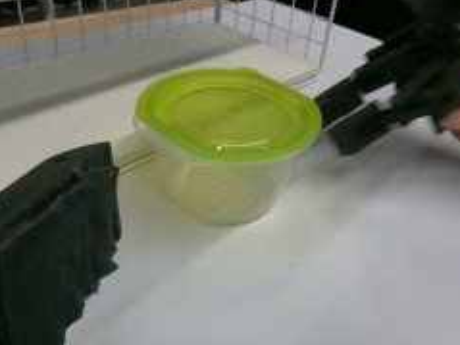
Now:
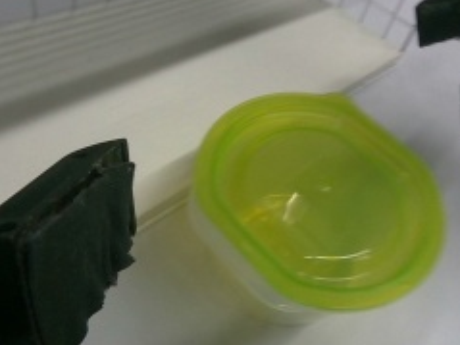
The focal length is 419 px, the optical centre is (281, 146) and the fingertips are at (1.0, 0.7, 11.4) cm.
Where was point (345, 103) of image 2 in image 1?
[251, 72]
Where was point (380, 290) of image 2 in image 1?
[276, 150]
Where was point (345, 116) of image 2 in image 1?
[251, 80]
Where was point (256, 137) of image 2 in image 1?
[183, 92]
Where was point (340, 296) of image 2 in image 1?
[250, 155]
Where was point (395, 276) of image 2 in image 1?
[286, 144]
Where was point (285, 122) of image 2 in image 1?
[205, 84]
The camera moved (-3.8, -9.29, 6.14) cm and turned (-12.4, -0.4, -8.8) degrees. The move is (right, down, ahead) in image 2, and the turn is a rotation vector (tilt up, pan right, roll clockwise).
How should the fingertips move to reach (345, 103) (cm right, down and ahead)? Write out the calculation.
In image 1: (251, 72)
Lens distortion: small
Corrected for the turn = (251, 72) rotated by (12.4, 0.4, 8.8) degrees = (272, -30)
Shift in y = -30 − 103 = -133 px
Pixels from centre = -30 − 146 = -176 px
Depth = (focal length × move down − pixels from centre × move ahead) / shift = (419 × (-9.29) − (-176) × 6.14) / (-133) = (-3892.51 − (-1080.64)) / (-133) = -2811.87 / (-133) = 21.1 cm
Right of the camera = (x − centre x) × depth / focal length = (345 − 281) × 21.1 / 419 = 3.2 cm
Down from the camera = (y − centre y) × depth / focal length = (103 − 146) × 21.1 / 419 = -2.2 cm
From the fingertips = (right, down, depth) − fingertips = (3.2, -2.2, 21.1) − (1.0, 0.7, 11.4) = (2.2, -2.9, 9.7) cm
Between the fingers? no
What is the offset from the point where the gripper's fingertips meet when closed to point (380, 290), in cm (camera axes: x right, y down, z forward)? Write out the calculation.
In image 1: (276, 150)
Lens distortion: small
Corrected for the turn = (276, 150) rotated by (12.4, 0.4, 8.8) degrees = (285, 58)
Shift in y = 58 − 290 = -232 px
Pixels from centre = 58 − 146 = -88 px
Depth = (focal length × move down − pixels from centre × move ahead) / shift = (419 × (-9.29) − (-88) × 6.14) / (-232) = (-3892.51 − (-540.32)) / (-232) = -3352.19 / (-232) = 14.4 cm
Right of the camera = (x − centre x) × depth / focal length = (380 − 281) × 14.4 / 419 = 3.4 cm
Down from the camera = (y − centre y) × depth / focal length = (290 − 146) × 14.4 / 419 = 4.9 cm
From the fingertips = (right, down, depth) − fingertips = (3.4, 4.9, 14.4) − (1.0, 0.7, 11.4) = (2.4, 4.2, 3.0) cm
Between the fingers? no
